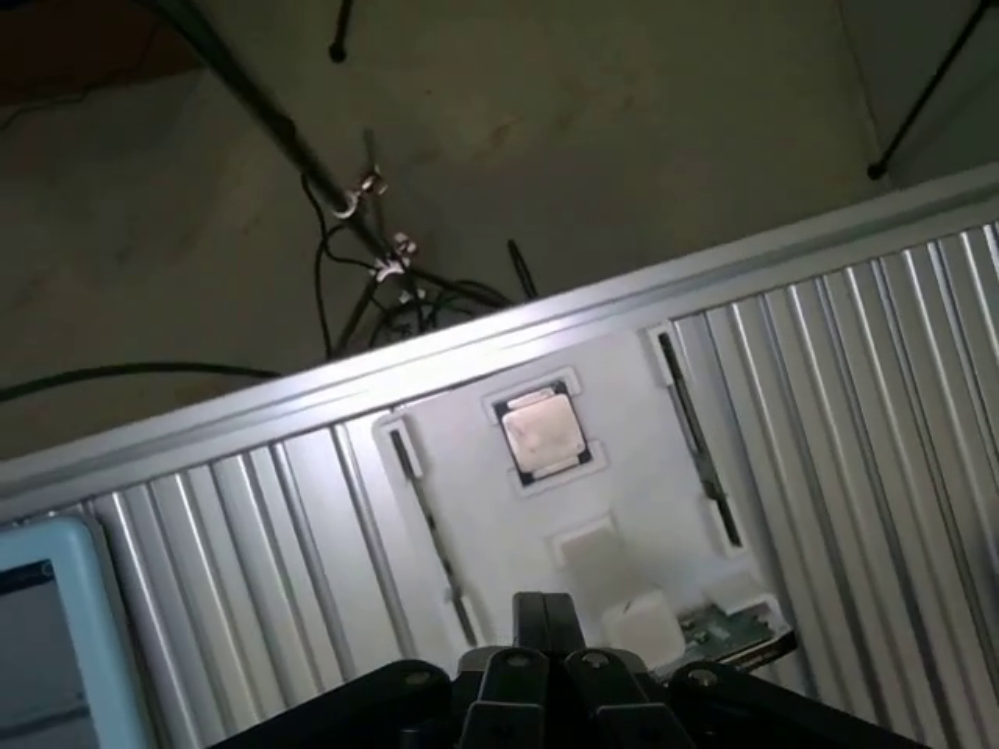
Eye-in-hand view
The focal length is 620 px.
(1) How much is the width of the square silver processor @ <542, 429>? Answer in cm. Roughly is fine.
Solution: 4 centimetres
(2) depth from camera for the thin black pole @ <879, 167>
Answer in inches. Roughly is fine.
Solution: 50 inches
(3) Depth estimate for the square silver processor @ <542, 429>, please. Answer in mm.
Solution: 367 millimetres
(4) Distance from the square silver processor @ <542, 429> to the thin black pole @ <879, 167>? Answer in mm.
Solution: 1272 millimetres
